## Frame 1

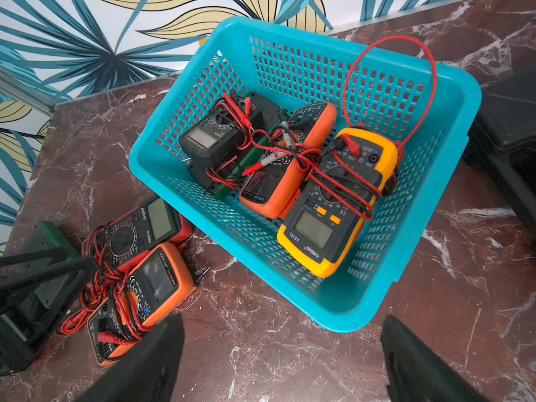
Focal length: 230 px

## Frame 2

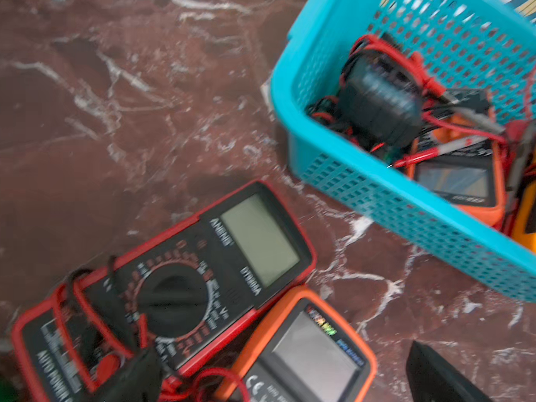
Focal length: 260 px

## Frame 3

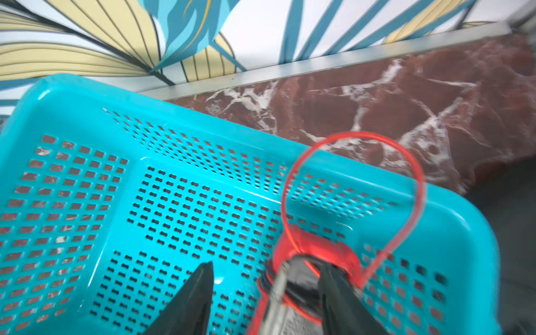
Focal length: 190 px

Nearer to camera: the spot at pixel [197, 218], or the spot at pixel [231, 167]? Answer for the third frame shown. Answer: spot at pixel [231, 167]
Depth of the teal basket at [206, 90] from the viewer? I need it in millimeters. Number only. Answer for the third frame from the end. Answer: 362
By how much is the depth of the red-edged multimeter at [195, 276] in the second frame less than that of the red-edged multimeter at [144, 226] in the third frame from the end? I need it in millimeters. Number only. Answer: 194
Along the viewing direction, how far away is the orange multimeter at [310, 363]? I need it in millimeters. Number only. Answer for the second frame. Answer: 169
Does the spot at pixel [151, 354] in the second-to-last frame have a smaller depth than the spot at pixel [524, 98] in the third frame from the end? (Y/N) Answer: Y
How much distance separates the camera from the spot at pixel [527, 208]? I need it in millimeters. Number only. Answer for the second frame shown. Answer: 220
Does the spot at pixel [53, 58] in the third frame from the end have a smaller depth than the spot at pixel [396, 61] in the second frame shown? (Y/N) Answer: N
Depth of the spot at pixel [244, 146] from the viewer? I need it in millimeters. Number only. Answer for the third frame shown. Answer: 136
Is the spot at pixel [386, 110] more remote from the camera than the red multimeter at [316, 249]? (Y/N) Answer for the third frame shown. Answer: Y
